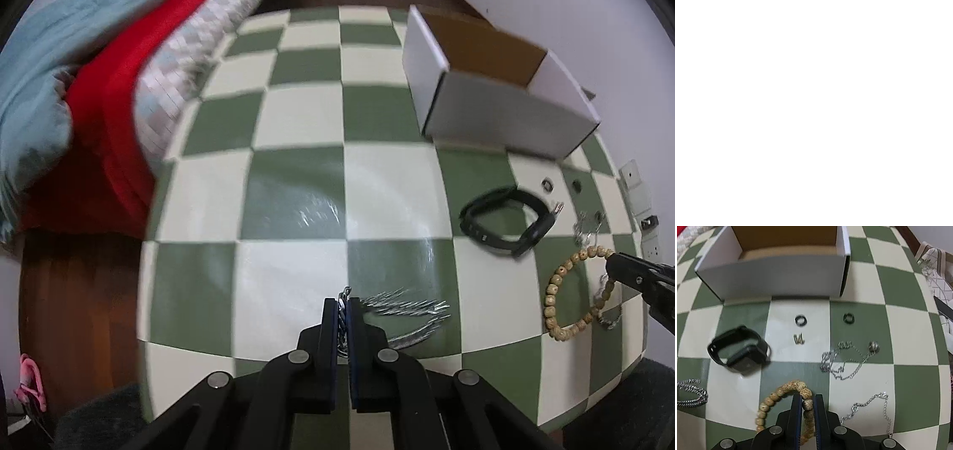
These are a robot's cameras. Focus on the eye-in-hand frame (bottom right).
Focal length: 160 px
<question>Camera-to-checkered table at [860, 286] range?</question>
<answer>20.6 cm</answer>
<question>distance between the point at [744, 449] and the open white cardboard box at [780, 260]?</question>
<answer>15.5 cm</answer>
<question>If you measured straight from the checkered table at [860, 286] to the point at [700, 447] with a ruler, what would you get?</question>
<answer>30.6 cm</answer>
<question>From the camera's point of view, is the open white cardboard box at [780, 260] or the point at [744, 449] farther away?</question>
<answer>The open white cardboard box at [780, 260]</answer>
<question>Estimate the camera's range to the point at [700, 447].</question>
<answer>12.8 cm</answer>
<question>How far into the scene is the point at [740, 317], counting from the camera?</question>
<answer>19.2 cm</answer>
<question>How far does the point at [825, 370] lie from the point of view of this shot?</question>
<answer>16.5 cm</answer>
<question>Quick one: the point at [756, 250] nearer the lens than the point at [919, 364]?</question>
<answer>No</answer>
